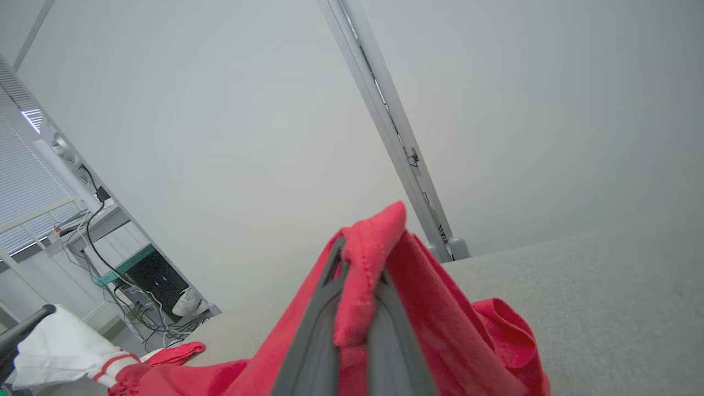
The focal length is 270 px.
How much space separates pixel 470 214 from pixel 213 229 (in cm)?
83.2

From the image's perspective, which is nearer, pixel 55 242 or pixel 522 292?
pixel 522 292

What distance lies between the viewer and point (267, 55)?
60.8cm

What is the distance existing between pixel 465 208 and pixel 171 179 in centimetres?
90.5

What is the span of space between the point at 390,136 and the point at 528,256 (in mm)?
386

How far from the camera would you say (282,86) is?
633mm

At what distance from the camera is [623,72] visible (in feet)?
1.474

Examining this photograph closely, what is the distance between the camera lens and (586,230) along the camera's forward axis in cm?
60.6

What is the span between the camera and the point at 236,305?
1141mm

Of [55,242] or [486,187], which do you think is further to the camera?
[55,242]

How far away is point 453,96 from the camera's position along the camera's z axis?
0.555 metres

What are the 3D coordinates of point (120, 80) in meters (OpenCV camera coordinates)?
(-0.660, -0.397, 0.744)

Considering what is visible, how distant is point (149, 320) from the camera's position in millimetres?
1890

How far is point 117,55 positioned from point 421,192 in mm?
900

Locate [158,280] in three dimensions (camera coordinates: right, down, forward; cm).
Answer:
(-128.3, 40.6, 177.1)

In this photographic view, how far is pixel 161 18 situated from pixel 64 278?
2.700m

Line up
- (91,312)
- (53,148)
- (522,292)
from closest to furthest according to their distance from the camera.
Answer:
(522,292), (53,148), (91,312)

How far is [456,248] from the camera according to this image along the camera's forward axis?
723 mm

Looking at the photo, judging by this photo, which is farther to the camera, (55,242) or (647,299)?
(55,242)

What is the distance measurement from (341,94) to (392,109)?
12.0 cm

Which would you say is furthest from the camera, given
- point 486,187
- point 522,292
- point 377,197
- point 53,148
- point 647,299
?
point 53,148

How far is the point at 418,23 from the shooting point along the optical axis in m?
0.509

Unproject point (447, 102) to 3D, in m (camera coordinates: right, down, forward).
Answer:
(0.199, -0.245, 0.563)
